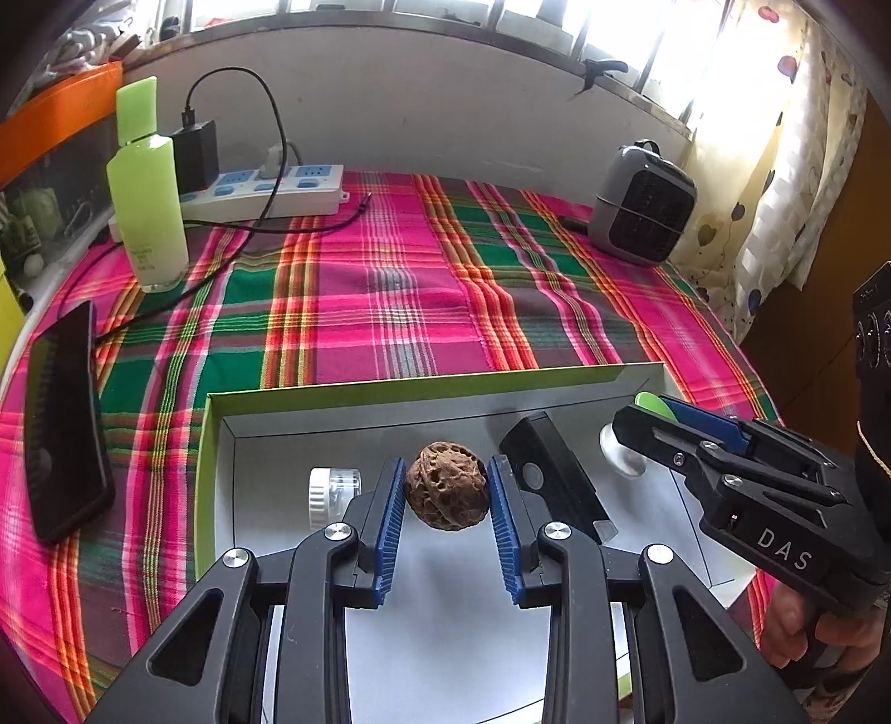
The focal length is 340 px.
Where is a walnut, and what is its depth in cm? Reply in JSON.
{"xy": [446, 493], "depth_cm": 10.5}
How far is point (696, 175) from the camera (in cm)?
43.5
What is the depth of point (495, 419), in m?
0.173
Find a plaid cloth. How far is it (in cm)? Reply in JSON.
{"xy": [453, 277], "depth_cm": 24.3}
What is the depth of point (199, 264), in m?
0.205
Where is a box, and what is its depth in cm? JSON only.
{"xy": [446, 634], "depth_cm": 10.8}
